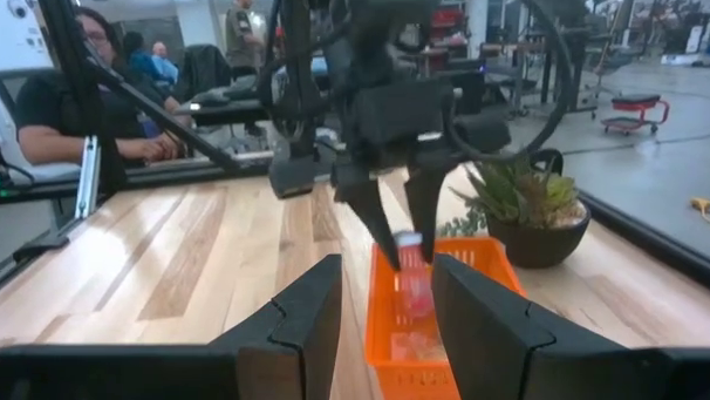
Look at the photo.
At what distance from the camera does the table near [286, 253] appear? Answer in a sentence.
Along the camera's viewing axis, the table near [286, 253] is 46.5 cm out.
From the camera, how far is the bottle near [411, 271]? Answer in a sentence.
From where the picture was taken, the bottle near [411, 271] is about 29.6 cm away.
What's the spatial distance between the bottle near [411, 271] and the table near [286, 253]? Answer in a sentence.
The straight-line distance between the bottle near [411, 271] and the table near [286, 253] is 21.2 cm.
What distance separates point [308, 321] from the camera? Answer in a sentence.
In this image, the depth of point [308, 321] is roughly 6.6 cm.
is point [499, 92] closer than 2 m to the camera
no
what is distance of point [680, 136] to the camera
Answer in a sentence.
In camera coordinates, point [680, 136] has a depth of 297.7 cm.
